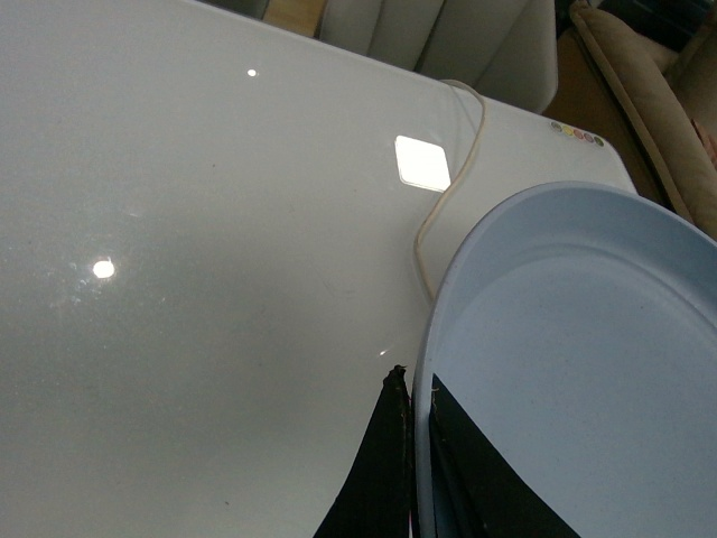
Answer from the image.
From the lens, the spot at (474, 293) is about 131 millimeters away.
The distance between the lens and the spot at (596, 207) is 153 millimeters.
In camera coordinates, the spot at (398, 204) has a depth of 539 millimeters.
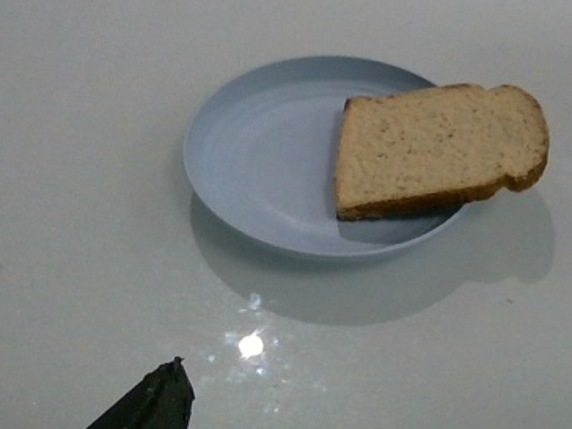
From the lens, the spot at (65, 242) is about 397 millimeters away.
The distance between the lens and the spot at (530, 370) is 324 millimeters.
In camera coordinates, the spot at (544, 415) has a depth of 306 millimeters.
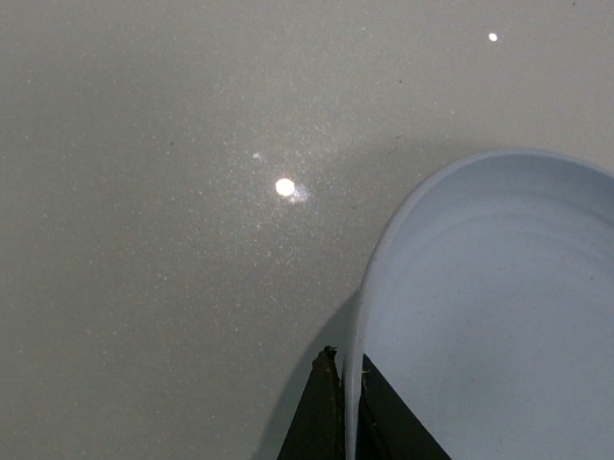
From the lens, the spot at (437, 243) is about 145 millimeters away.
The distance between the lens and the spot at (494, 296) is 148 millimeters.
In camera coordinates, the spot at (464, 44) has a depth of 211 millimeters.
